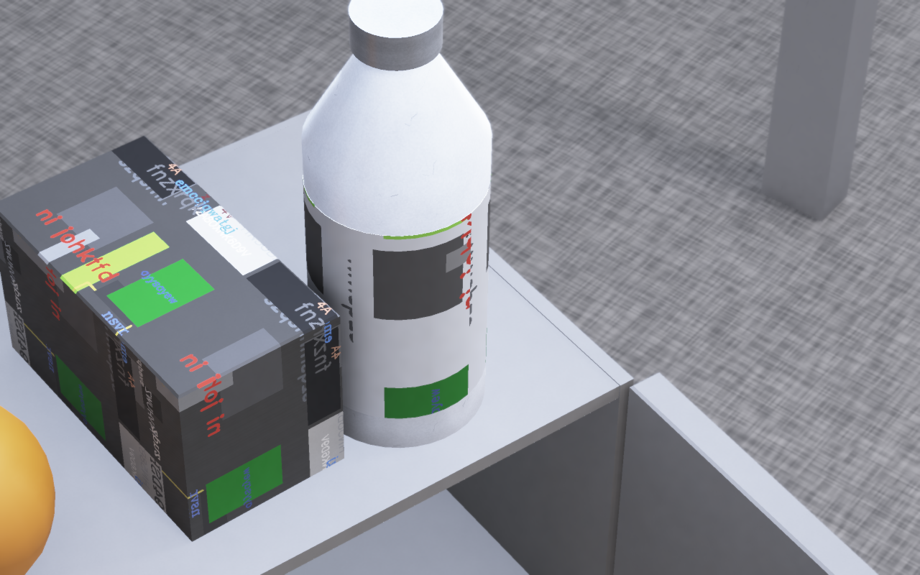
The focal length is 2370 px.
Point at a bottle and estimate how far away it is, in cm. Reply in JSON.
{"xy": [401, 227], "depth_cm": 77.1}
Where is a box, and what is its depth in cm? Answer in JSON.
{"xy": [172, 335], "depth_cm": 78.1}
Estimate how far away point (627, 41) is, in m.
3.00
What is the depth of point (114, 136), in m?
2.85
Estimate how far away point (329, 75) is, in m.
2.94
